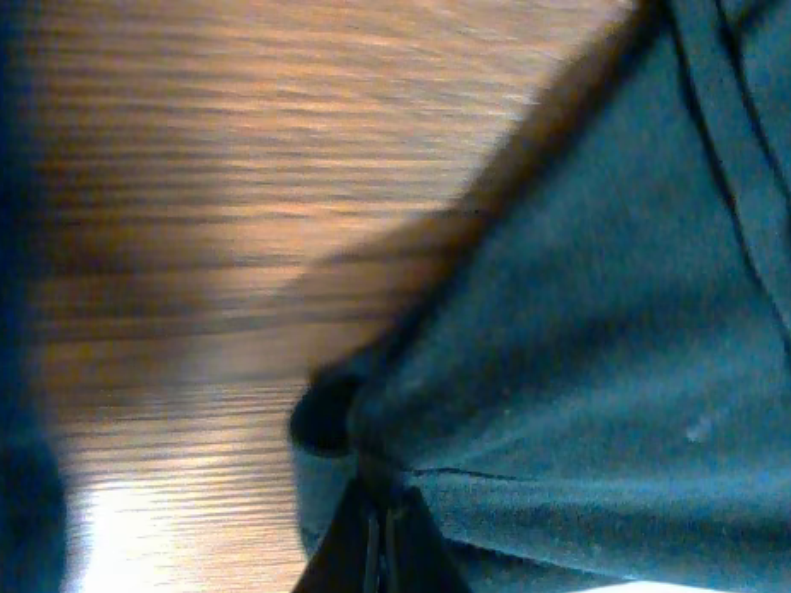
remaining stroke from the fingertips to the navy garment at (643, 402) = 0.024 metres
shift to point the gripper at the navy garment at (643, 402) = right by 0.054 metres, then up by 0.004 metres
